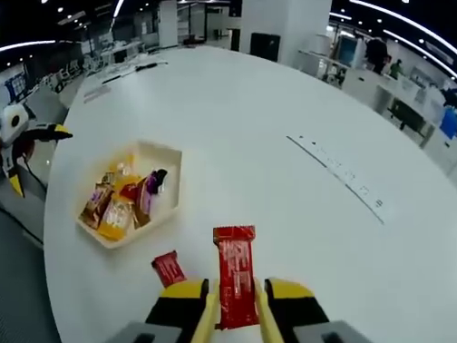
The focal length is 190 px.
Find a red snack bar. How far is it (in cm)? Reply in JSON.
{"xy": [236, 273], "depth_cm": 13.4}
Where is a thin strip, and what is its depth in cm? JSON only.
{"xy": [337, 168], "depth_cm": 36.7}
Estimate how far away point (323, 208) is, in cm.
30.1
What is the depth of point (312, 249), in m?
0.253
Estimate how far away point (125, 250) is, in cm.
23.3
